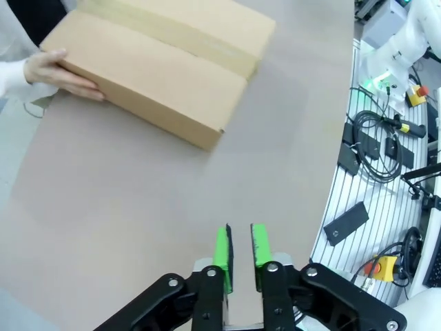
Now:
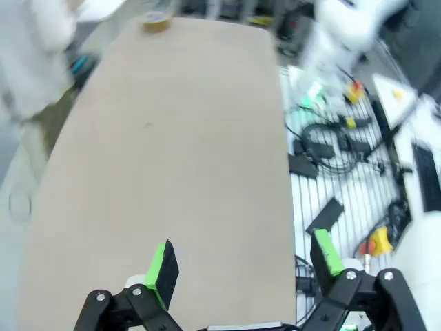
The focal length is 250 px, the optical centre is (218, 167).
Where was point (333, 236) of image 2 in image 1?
[346, 243]
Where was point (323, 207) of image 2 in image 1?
[349, 209]
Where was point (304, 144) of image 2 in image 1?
[354, 132]
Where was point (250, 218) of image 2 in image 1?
[276, 212]
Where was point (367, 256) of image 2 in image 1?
[369, 278]
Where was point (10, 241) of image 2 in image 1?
[14, 137]
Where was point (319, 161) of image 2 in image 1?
[363, 158]
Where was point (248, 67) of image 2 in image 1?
[324, 28]
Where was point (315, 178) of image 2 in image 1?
[352, 176]
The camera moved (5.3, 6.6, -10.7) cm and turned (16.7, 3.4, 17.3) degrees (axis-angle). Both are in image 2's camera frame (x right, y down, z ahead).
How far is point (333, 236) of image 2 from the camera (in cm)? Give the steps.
In image 1: (346, 243)
Lens distortion: too large to triangulate
Depth ≈ 67.0 cm
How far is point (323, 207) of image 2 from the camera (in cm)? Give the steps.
In image 1: (349, 209)
Lens distortion: too large to triangulate
Depth ≈ 71.9 cm
